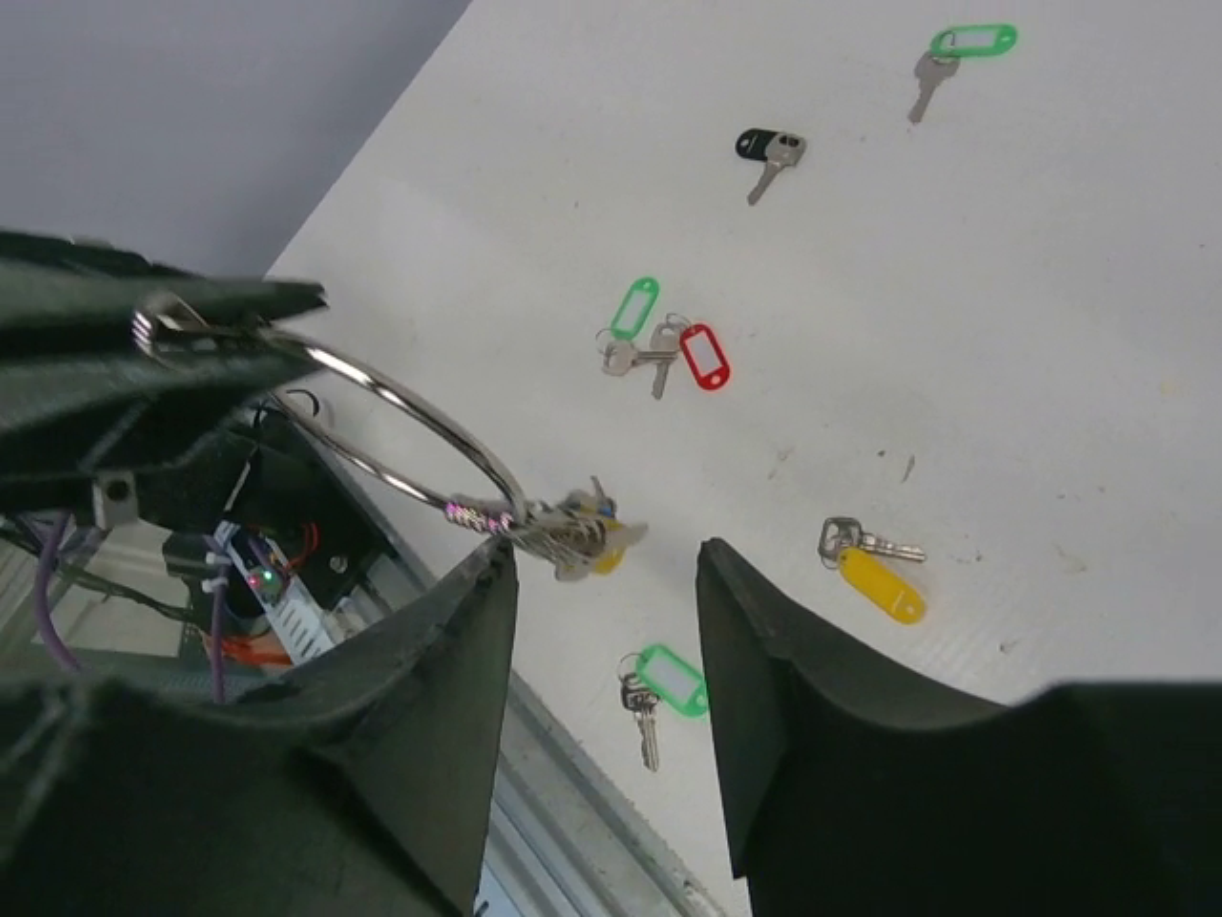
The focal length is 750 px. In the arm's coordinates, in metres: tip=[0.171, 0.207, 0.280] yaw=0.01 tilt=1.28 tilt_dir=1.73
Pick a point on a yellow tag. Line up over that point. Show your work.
Yellow tag: pixel (863, 572)
Where the gripper would land: (853, 667)
Offset right in the image ~ 0.011 m
Offset up in the image ~ 0.045 m
Image right, in the arm's axes = (cos(yaw), sin(yaw)) = (cos(0.01), sin(0.01)) = (1.000, 0.010)
Image up, in the arm's axes = (-sin(yaw), cos(yaw)) = (-0.010, 1.000)
Move = offset right * image right + offset up * image up = 0.011 * (1.000, 0.010) + 0.045 * (-0.010, 1.000) = (0.011, 0.045) m
New position = tip + move = (0.171, 0.207) + (0.011, 0.045) = (0.182, 0.252) m
Distance to move = sqrt(0.011**2 + 0.045**2) = 0.046 m
Lined up to begin with (within 0.02 m)? 0.046 >= 0.02, so no
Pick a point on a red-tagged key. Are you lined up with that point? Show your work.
Red-tagged key: pixel (697, 342)
Where the gripper would land: (853, 667)
Offset right in the image ~ -0.074 m
Offset up in the image ~ 0.203 m
Image right, in the arm's axes = (cos(yaw), sin(yaw)) = (cos(0.01), sin(0.01)) = (1.000, 0.010)
Image up, in the arm's axes = (-sin(yaw), cos(yaw)) = (-0.010, 1.000)
Move = offset right * image right + offset up * image up = -0.074 * (1.000, 0.010) + 0.203 * (-0.010, 1.000) = (-0.076, 0.202) m
New position = tip + move = (0.171, 0.207) + (-0.076, 0.202) = (0.095, 0.409) m
Distance to move = sqrt((-0.076)**2 + 0.202**2) = 0.216 m
Lined up (within 0.02 m)? 0.216 >= 0.02, so no
